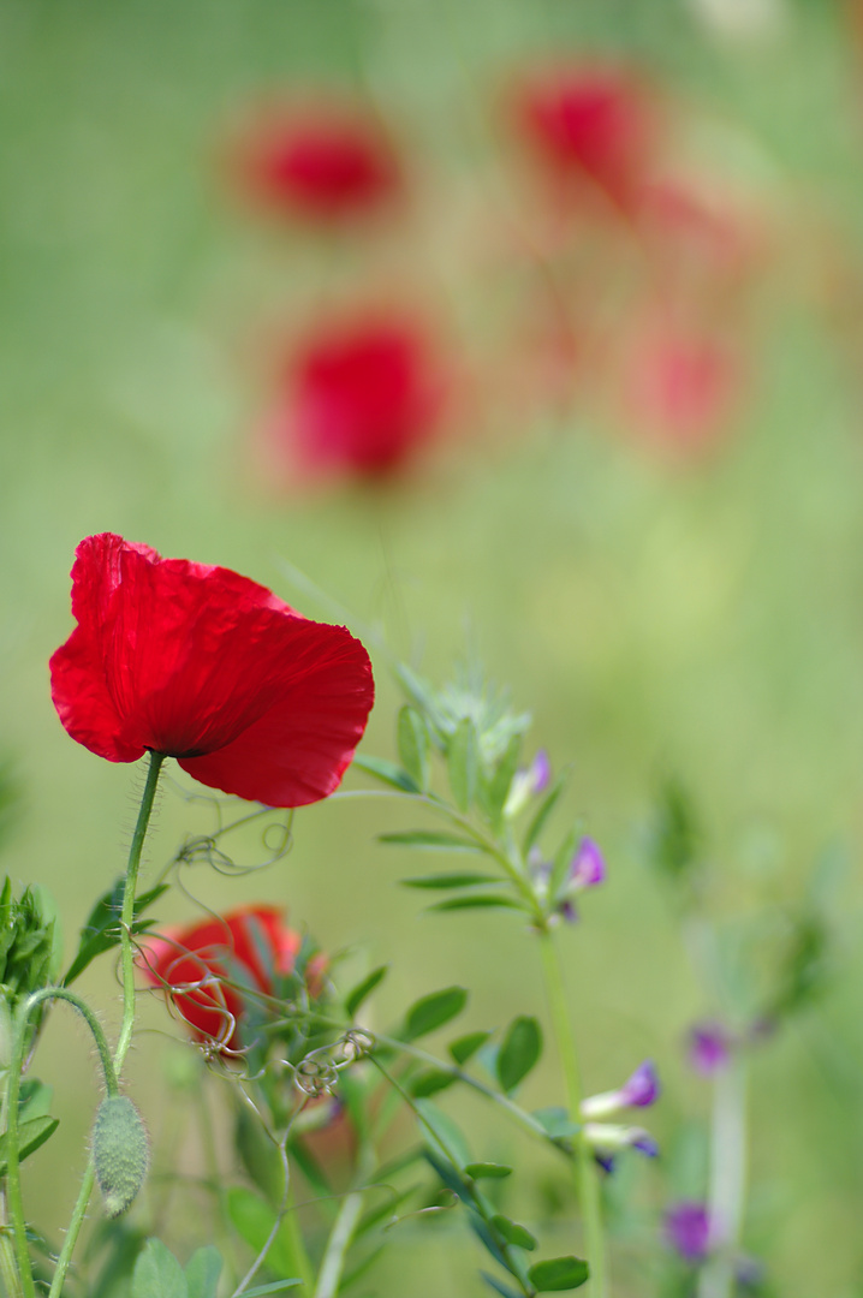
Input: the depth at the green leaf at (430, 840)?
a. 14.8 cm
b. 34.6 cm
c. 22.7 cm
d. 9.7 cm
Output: b.
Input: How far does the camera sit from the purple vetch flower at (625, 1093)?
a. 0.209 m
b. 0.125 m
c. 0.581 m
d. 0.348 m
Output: d.
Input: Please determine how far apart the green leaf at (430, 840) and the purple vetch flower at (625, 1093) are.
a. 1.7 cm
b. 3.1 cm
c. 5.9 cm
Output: c.
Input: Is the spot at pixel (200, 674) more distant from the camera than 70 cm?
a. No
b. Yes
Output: a.
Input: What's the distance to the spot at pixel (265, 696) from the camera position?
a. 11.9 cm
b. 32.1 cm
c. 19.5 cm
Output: b.
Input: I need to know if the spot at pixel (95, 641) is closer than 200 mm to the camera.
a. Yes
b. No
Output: b.
